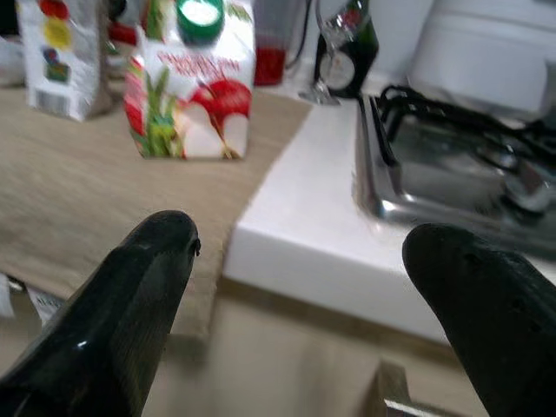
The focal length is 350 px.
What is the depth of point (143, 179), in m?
0.191
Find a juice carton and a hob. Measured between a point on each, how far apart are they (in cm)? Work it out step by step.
Juice carton: pixel (196, 96), depth: about 21.2 cm
Hob: pixel (470, 148), depth: about 35.2 cm
Gap across the image: about 24.4 cm
Depth gap = 35.2 - 21.2 = 14.0 cm
Straight-line distance = sqrt(gap across the image^2 + depth gap^2) = sqrt(24.4^2 + 14.0^2) = 28.1 cm
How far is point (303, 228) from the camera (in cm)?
18.5
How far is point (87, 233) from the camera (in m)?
0.175
